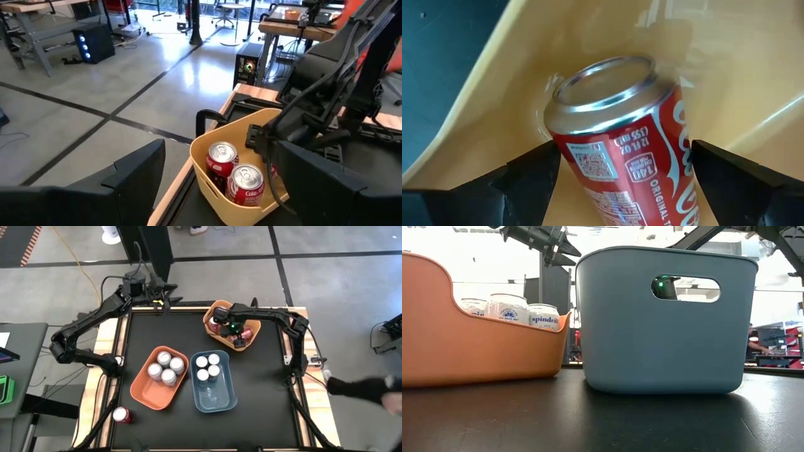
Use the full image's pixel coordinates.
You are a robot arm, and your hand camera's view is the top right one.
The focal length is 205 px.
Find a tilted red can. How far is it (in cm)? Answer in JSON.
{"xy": [621, 125], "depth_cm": 7.6}
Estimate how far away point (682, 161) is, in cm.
9.4
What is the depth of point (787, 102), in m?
0.140
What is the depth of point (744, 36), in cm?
11.6
